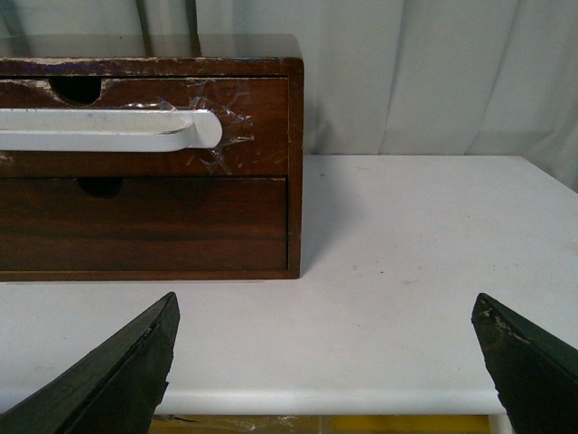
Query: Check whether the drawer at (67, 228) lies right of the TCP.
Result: nope
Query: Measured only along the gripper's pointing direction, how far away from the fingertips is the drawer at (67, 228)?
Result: The drawer at (67, 228): 0.210 m.
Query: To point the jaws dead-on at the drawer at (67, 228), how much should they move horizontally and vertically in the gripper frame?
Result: It's 0.217 m left and 0.104 m down in the gripper's frame.
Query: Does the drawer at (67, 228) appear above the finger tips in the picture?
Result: Yep.
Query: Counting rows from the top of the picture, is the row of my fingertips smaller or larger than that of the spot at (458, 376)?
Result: The row number is smaller for the fingertips.
